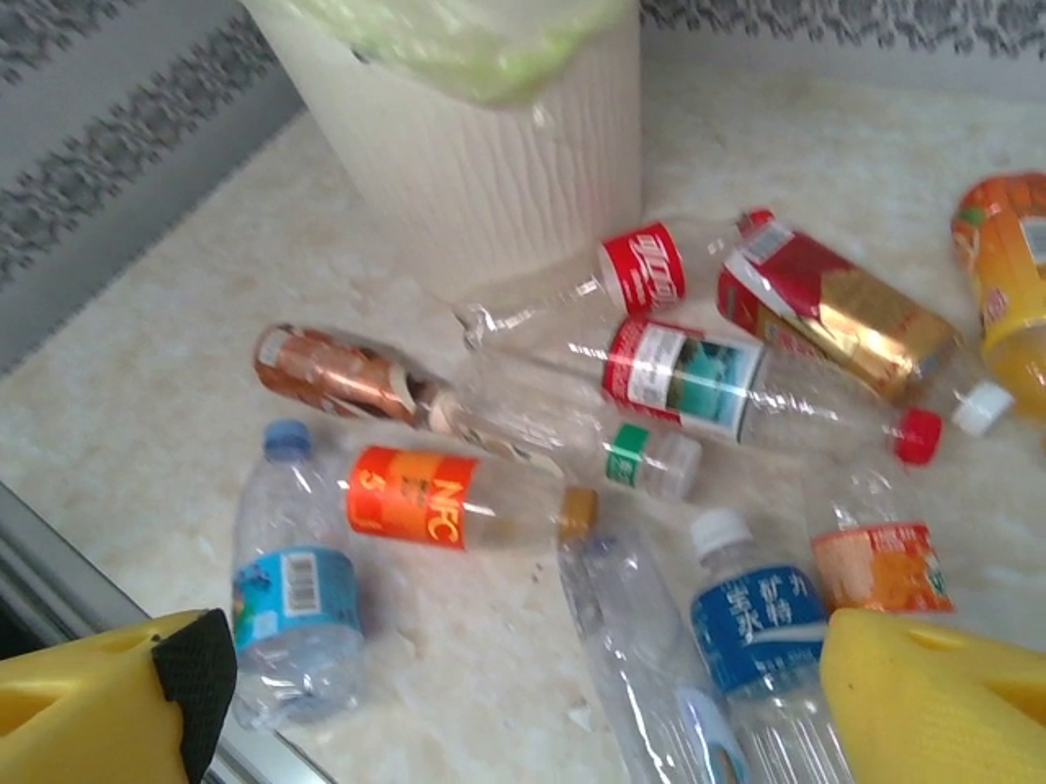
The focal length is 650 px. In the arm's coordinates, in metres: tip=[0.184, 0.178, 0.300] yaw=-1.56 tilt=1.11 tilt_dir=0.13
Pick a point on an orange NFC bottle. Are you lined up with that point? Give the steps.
Orange NFC bottle: at (442, 498)
Spot straight below the gripper: below the picture
Error right in the picture ≈ -0.102 m
Error up in the picture ≈ 0.153 m
Picture right, in the arm's axes = (cos(yaw), sin(yaw)) = (cos(-1.56), sin(-1.56)) = (0.011, -1.000)
Picture up, in the arm's axes = (-sin(yaw), cos(yaw)) = (1.000, 0.011)
Move = error right × picture right + error up × picture up = -0.102 × (0.011, -1.000) + 0.153 × (1.000, 0.011) = (0.152, 0.104) m
Goal = tip + move = (0.184, 0.178) + (0.152, 0.104) = (0.336, 0.282) m
Distance to move = √(0.152² + 0.104²) = 0.184 m
Lined up (within 0.02 m)? 0.184 ≥ 0.02, so no
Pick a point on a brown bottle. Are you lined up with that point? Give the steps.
Brown bottle: at (335, 374)
Spot straight below the gripper: below the picture
Error right in the picture ≈ -0.191 m
Error up in the picture ≈ 0.263 m
Picture right, in the arm's axes = (cos(yaw), sin(yaw)) = (cos(-1.56), sin(-1.56)) = (0.011, -1.000)
Picture up, in the arm's axes = (-sin(yaw), cos(yaw)) = (1.000, 0.011)
Move = error right × picture right + error up × picture up = -0.191 × (0.011, -1.000) + 0.263 × (1.000, 0.011) = (0.261, 0.194) m
Goal = tip + move = (0.184, 0.178) + (0.261, 0.194) = (0.445, 0.372) m
Distance to move = √(0.261² + 0.194²) = 0.325 m
Lined up (within 0.02 m)? 0.325 ≥ 0.02, so no
